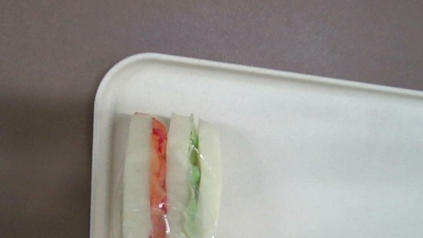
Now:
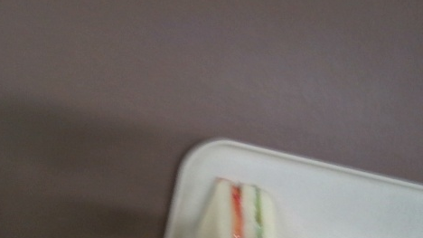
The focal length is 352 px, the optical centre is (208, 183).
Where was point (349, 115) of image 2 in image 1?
[309, 5]
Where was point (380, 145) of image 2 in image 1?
[353, 43]
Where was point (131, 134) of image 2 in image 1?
[19, 60]
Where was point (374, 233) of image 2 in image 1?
[355, 158]
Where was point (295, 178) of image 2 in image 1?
[248, 99]
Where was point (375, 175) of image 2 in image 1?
[350, 83]
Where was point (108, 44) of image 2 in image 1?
out of view
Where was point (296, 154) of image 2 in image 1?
[247, 65]
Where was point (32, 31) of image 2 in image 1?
out of view
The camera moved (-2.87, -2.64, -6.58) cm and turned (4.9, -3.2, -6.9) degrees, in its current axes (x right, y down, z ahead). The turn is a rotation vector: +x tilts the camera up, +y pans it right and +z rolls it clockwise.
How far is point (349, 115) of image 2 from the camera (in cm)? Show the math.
Same point in image 1: (309, 5)
Lens distortion: small
With the camera's turn undone = (309, 5) rotated by (-4.9, 3.2, 6.9) degrees = (345, 52)
Disparity in y = 52 − 115 = -63 px
Pixels from centre = 52 − 183 = -131 px
Depth = (focal length × move down − pixels from centre × move ahead) / disparity = (352 × (-2.64) − (-131) × (-6.58)) / (-63) = (-929.28 − 861.98) / (-63) = -1791.26 / (-63) = 28.4 cm
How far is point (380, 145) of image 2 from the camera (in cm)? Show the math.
Same point in image 1: (353, 43)
Lens distortion: small
With the camera's turn undone = (353, 43) rotated by (-4.9, 3.2, 6.9) degrees = (386, 93)
Disparity in y = 93 − 145 = -52 px
Pixels from centre = 93 − 183 = -90 px
Depth = (focal length × move down − pixels from centre × move ahead) / disparity = (352 × (-2.64) − (-90) × (-6.58)) / (-52) = (-929.28 − 592.2) / (-52) = -1521.48 / (-52) = 29.3 cm
